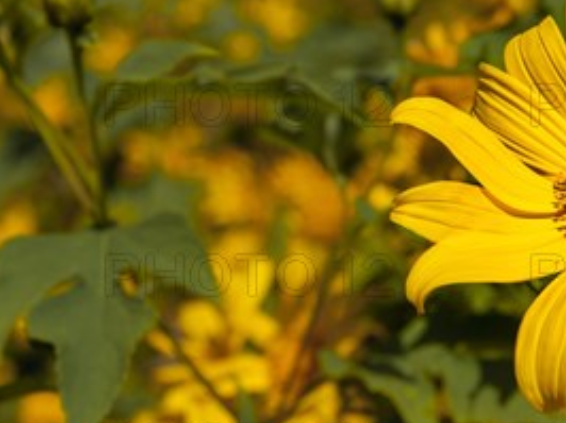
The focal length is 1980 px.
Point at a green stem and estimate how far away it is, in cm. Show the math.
Position in the image: (88, 128)
Endpoints: (71, 30), (105, 224)
Size in the image = sqrt((105 - 71)^2 + (224 - 30)^2) = 197 px
True size ≈ 5.1 cm
Depth = focal length * true size / size in the image = 1980 * 5.1 / 197 = 51.3 cm
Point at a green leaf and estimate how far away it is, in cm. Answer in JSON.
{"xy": [90, 305], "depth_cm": 46.9}
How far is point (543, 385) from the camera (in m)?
0.39
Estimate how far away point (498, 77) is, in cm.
44.0
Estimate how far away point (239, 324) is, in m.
0.61
